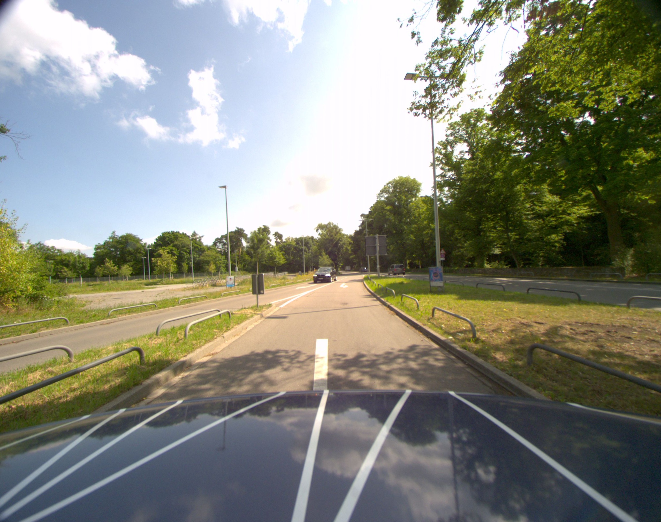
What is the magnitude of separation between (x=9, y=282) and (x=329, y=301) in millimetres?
13761

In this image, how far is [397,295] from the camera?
38.7 feet

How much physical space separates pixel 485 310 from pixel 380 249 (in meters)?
20.4

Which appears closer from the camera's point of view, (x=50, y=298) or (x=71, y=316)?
(x=71, y=316)

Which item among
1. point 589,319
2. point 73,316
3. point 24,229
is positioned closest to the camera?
point 589,319

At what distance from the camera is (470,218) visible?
104 feet

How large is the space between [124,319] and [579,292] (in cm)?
1933

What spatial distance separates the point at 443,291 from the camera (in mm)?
10807

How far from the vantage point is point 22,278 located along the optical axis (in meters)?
10.5

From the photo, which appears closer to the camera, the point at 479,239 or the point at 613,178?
the point at 613,178

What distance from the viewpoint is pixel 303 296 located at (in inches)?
554

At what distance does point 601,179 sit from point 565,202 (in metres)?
3.27

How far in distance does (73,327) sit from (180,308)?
3.63m

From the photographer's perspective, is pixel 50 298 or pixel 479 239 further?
pixel 479 239

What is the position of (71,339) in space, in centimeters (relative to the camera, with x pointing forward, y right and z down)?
(688, -754, 227)

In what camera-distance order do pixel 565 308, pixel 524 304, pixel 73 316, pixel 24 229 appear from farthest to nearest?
pixel 24 229 → pixel 73 316 → pixel 524 304 → pixel 565 308

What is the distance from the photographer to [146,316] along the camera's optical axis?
32.0ft

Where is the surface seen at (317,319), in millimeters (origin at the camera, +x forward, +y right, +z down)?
(7768, -426, 1896)

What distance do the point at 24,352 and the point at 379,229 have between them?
59423mm

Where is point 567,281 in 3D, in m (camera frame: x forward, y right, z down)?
(17.14, 16.43, 1.43)

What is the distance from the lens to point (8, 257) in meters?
10.2

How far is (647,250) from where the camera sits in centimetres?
1542

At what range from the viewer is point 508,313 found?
6.74m
